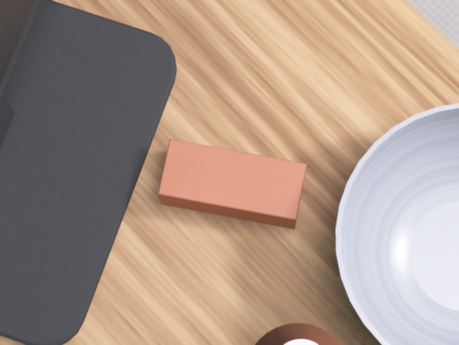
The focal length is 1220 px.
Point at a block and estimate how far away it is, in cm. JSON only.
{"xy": [232, 183], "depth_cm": 76.7}
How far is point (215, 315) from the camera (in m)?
0.778
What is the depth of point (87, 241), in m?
0.781
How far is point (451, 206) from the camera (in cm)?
78.7
